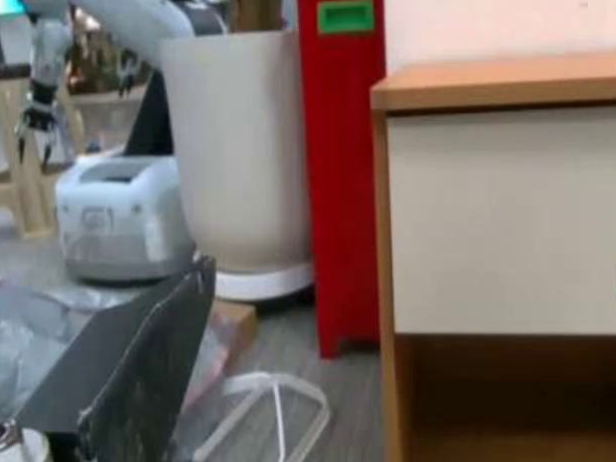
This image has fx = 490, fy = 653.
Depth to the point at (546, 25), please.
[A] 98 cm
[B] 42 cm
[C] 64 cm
[C]
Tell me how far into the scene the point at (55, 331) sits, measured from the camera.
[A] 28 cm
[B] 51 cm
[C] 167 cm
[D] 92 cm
[D]
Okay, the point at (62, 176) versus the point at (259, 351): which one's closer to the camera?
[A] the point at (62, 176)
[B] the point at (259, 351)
[B]
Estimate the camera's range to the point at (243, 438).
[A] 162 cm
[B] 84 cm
[B]
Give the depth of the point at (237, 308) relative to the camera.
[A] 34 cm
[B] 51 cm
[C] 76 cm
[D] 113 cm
[D]
